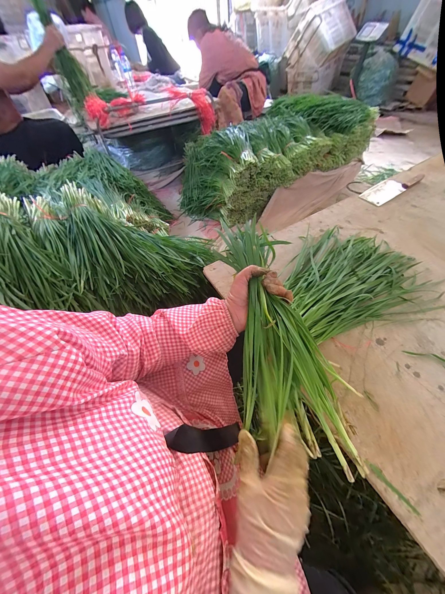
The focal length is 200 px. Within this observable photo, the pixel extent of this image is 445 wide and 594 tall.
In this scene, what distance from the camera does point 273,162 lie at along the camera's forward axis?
3.520ft

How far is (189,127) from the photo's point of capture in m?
1.58

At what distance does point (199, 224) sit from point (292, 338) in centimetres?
118.8

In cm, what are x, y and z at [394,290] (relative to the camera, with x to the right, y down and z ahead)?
(43.6, -1.7, 51.9)

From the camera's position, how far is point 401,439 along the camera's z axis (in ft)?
1.16

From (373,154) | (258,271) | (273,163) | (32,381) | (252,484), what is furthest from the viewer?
(373,154)

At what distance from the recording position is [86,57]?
55.74 inches

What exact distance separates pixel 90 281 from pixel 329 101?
1.54m

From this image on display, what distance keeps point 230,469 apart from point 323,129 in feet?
5.23

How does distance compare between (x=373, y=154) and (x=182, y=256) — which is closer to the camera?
(x=182, y=256)

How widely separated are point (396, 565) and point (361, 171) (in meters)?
2.08

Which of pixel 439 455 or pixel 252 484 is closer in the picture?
pixel 252 484

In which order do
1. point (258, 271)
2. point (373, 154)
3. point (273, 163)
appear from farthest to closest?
point (373, 154)
point (273, 163)
point (258, 271)

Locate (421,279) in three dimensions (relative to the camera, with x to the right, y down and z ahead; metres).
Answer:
(0.528, -0.046, 0.544)

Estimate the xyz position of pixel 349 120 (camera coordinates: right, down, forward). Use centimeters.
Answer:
(71.3, -98.7, 114.6)

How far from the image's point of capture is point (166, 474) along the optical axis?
6.81 inches

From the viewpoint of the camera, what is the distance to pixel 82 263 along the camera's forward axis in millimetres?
623

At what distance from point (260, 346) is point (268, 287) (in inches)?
3.60

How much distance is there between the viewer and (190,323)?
322mm

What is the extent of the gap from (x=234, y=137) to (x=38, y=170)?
1131 mm

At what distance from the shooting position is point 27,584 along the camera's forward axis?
0.356ft

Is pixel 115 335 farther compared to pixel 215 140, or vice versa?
pixel 215 140

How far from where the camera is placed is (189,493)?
219 millimetres
